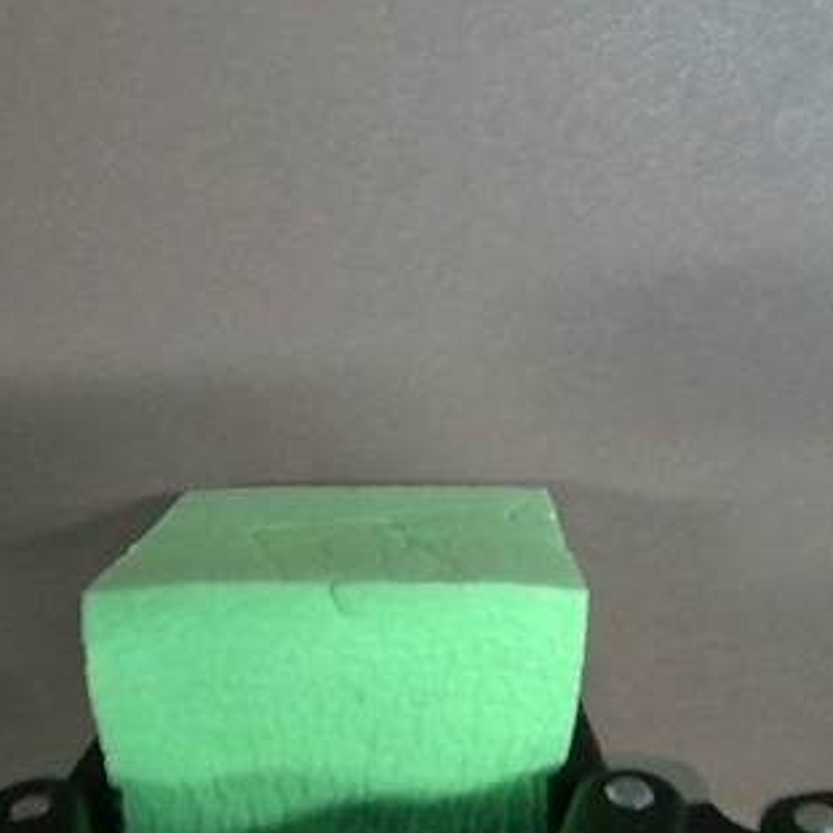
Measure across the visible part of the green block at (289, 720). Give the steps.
Real size ≈ 5.4 cm
Edges: (97, 720), (572, 720)
Size in pixels = 572 − 97 = 475 px
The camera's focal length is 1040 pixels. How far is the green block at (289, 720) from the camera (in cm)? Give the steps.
Distance = focal length × real size ÷ size in pixels = 1040 × 5.4 ÷ 475 = 11.8 cm
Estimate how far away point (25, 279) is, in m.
0.182
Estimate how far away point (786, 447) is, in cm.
18.6
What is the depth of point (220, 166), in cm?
18.1
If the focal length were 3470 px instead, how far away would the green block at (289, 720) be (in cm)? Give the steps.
Distance = focal length × real size ÷ size in pixels = 3470 × 5.4 ÷ 475 = 39.4 cm
